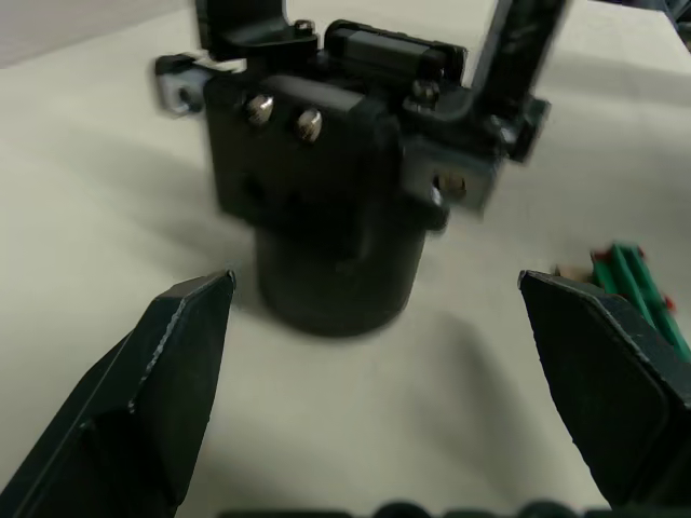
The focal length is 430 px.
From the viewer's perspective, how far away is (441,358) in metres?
0.12

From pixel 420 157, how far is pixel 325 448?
0.221ft

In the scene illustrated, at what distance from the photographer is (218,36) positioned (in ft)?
0.29

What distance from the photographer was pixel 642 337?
6.5cm

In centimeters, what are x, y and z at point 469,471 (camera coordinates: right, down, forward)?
(2.8, 4.9, 9.3)

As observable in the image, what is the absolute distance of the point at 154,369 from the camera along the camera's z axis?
6.1cm

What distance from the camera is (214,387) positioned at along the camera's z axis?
3.32 inches

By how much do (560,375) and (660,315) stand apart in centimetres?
5.2

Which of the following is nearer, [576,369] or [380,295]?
[576,369]

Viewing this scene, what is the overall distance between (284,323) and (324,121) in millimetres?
68

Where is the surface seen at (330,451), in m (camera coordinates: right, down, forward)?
(-0.003, 0.045, 0.095)

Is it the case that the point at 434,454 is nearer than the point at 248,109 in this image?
No

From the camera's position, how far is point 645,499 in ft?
0.20

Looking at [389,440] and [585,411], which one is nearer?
[585,411]

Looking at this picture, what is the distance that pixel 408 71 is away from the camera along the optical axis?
0.10m

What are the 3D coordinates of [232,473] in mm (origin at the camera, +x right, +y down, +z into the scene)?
(-24, 47, 89)

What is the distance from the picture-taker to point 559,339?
0.270 feet

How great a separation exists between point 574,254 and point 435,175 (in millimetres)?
103

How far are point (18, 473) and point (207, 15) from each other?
0.09 metres

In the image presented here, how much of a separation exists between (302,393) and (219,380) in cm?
2.1

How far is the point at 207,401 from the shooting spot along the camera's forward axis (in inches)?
3.12
